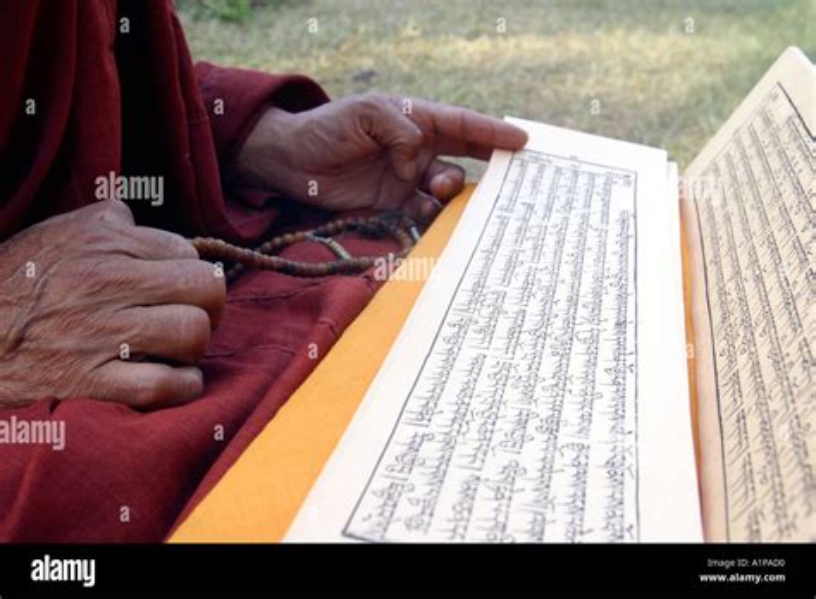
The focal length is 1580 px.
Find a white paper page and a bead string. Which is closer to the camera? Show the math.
White paper page: pixel (532, 370), depth: about 83.2 cm
Bead string: pixel (315, 234), depth: about 108.5 cm
Compare the depths: 83.2 < 108.5
Closer: white paper page
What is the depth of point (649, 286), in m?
0.917
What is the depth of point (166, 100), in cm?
101.4
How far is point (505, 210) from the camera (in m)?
1.016
